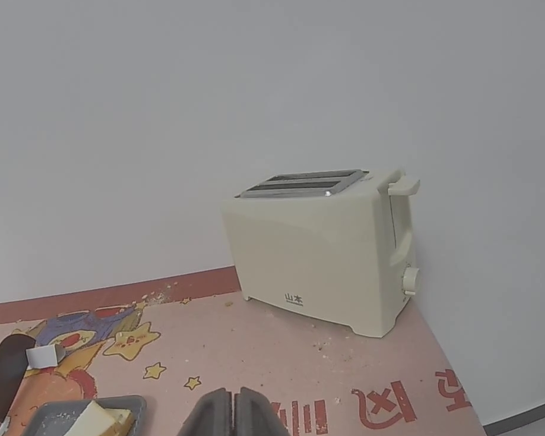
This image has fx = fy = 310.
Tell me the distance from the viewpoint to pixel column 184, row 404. Its depth is about 28.1 cm.
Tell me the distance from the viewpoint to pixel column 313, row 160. Its depth is about 51.1 cm.
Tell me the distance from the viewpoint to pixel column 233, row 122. Its depth is about 49.7 cm.
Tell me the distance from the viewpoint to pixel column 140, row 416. Its depth is about 25.7 cm.
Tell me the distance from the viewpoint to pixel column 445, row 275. Its depth is about 56.5 cm.
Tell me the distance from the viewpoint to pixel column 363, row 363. Its depth is about 29.4 cm.
